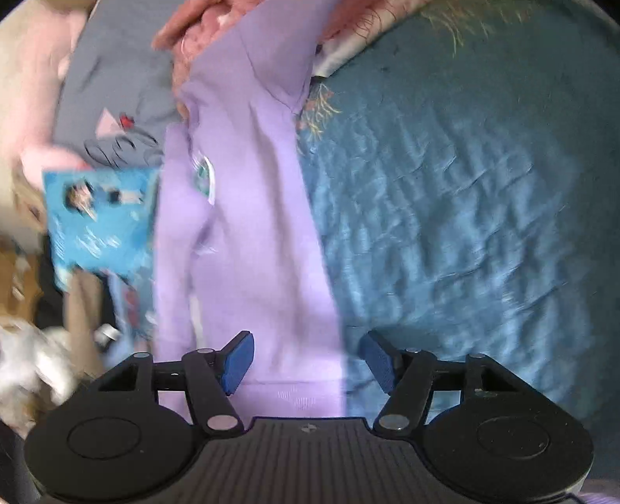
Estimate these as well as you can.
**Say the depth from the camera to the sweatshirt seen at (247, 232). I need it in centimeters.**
About 27.1 centimeters.

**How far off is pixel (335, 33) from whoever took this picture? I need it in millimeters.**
It's about 209 millimeters away.

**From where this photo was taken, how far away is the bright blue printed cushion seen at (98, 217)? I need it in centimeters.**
Estimated at 69.1 centimeters.

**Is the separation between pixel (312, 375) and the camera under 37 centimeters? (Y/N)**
Y

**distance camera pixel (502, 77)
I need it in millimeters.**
The camera is 125 millimeters from pixel (502, 77).

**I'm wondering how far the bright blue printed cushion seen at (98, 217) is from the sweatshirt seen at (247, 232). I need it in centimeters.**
70.8 centimeters or so.

